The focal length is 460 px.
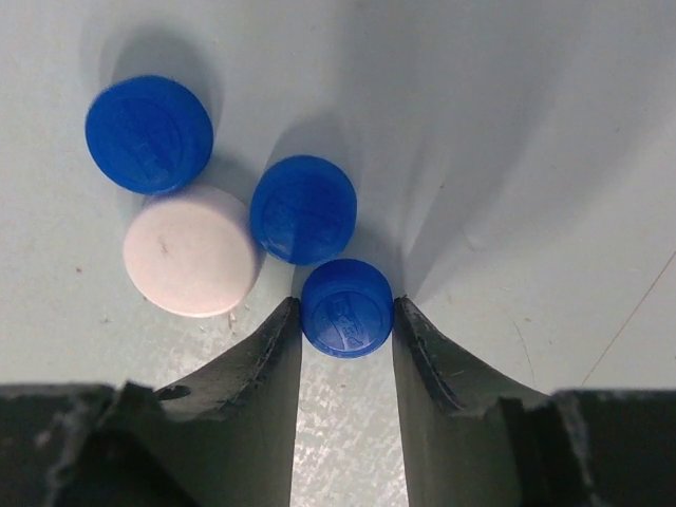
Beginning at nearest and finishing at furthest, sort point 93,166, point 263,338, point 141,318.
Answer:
1. point 263,338
2. point 93,166
3. point 141,318

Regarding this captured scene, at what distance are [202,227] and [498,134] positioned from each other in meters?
0.09

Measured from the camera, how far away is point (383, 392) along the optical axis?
167 millimetres

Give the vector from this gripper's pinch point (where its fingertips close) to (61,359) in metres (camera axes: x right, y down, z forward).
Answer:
(-0.101, 0.019, 0.012)

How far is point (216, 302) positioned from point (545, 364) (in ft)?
0.38

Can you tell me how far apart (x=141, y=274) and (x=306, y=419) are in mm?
83

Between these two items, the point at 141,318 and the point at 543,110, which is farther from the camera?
the point at 141,318

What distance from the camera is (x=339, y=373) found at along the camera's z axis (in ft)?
0.54

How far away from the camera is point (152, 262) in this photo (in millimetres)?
133

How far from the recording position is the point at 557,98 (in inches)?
4.83

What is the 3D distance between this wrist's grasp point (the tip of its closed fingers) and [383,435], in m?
0.06

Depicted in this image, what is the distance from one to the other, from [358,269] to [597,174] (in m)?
0.08

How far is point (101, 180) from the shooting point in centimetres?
13.4

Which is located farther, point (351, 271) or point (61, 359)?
point (61, 359)

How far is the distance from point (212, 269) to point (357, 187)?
0.05m

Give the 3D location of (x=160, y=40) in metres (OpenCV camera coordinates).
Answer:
(-0.046, -0.055, 0.117)

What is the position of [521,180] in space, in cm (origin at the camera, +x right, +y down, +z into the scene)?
(5.4, -2.2, 13.2)

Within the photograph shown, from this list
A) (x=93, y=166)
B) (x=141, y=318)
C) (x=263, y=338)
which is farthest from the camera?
(x=141, y=318)

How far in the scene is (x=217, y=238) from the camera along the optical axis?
0.13m

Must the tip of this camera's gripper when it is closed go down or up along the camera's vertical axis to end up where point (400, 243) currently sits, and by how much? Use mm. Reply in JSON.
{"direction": "up", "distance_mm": 21}

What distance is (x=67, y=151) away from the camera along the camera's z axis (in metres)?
0.13

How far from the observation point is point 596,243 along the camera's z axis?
141 millimetres

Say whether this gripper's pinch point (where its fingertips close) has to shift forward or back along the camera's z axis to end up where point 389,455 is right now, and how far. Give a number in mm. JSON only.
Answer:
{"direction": "forward", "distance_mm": 32}

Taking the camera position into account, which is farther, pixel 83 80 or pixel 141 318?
pixel 141 318

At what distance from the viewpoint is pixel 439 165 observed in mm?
131

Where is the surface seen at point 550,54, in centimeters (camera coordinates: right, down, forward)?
(5.6, -5.3, 11.8)

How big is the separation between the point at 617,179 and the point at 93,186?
0.15 metres
